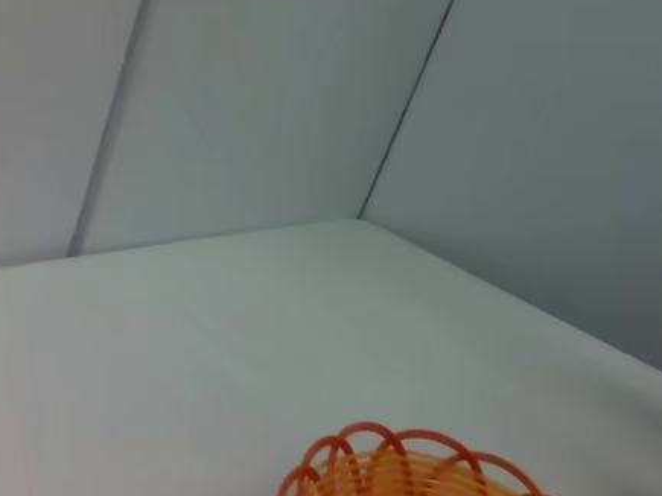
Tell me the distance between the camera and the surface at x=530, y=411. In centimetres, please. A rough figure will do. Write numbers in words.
sixty-one centimetres
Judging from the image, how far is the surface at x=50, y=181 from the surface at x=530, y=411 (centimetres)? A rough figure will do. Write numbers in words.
thirty-three centimetres
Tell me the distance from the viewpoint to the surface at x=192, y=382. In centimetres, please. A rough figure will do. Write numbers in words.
forty-seven centimetres
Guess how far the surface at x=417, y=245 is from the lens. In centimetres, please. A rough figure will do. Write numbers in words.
eighty-nine centimetres
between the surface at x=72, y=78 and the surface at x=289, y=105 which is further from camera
the surface at x=289, y=105
